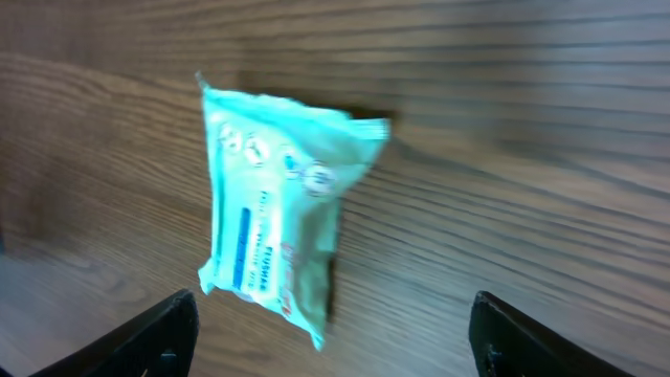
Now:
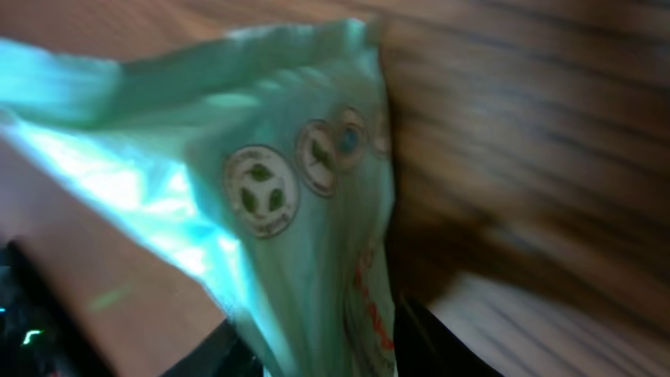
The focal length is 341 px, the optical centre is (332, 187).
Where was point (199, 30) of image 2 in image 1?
[425, 142]
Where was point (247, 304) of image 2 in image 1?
moved
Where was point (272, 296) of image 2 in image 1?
moved
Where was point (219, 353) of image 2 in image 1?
on the gripper
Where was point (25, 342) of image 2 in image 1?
out of view
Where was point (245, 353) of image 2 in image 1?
on the gripper
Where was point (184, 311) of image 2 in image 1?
out of view
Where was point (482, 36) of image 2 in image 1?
out of view
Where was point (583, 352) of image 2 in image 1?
out of view
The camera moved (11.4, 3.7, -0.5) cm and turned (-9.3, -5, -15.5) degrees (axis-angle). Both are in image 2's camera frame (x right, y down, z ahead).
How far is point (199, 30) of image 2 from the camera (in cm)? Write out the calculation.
Same point in image 1: (425, 142)
Lens distortion: small
Corrected for the turn = (425, 142) rotated by (9.3, 5, 15.5) degrees = (478, 115)
Parallax in x = 478 - 199 = 279 px
Pixels from centre = 478 - 332 = 146 px
Depth = (focal length × move right - pixels from centre × move ahead) / parallax = (341 × 11.4 - 146 × (-0.5)) / 279 = (3887.4 - (-73)) / 279 = 3960.4 / 279 = 14.2 cm
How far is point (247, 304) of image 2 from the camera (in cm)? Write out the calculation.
Same point in image 1: it moved, so can't triangulate
Estimated depth ≈ 6.9 cm
